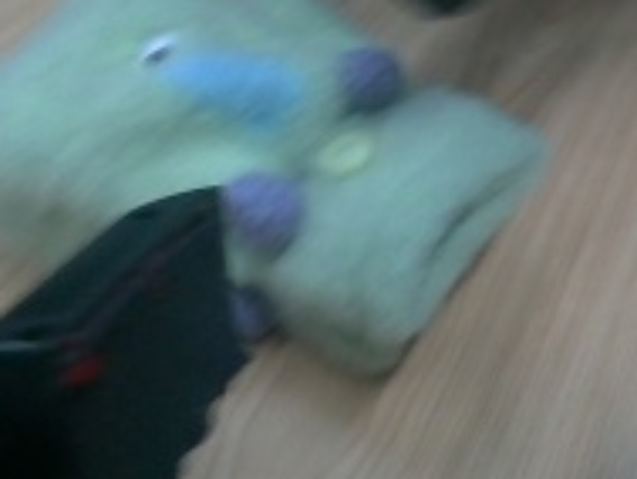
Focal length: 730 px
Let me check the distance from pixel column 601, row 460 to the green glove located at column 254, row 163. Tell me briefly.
Around 8.9cm, point to point.
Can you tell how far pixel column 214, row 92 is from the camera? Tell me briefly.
14.8cm.
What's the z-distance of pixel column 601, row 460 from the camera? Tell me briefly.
13.7cm.
